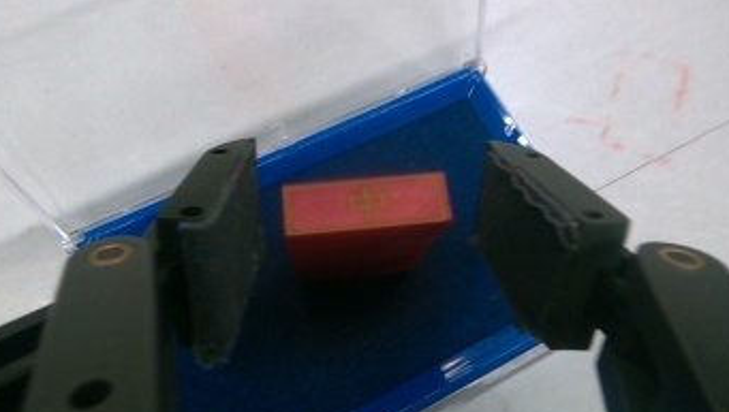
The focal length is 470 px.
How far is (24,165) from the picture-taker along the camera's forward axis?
14.9 cm

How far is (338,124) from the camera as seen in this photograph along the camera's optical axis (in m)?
0.142

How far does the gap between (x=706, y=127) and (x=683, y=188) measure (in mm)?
28

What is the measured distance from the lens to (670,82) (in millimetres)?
178

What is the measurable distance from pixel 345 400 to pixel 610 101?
0.140m

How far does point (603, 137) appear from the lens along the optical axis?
168 mm

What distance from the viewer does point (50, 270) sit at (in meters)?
0.137

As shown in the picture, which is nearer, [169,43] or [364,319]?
[364,319]

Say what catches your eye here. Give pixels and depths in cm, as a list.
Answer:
- shallow blue-lined case [398,391]: 11.8 cm
- small red block [366,223]: 9.3 cm

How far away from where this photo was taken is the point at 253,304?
12.5 cm

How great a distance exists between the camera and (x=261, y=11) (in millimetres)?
177

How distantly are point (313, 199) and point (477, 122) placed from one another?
0.249 ft

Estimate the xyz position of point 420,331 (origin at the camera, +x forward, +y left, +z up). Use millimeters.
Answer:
(125, -15, -34)

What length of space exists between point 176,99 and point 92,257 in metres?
0.102

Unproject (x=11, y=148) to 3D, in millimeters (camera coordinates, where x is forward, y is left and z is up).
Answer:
(150, 120, 20)

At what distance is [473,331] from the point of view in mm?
126

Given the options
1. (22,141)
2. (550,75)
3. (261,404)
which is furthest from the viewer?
(550,75)

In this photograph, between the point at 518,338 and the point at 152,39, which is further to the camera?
the point at 152,39
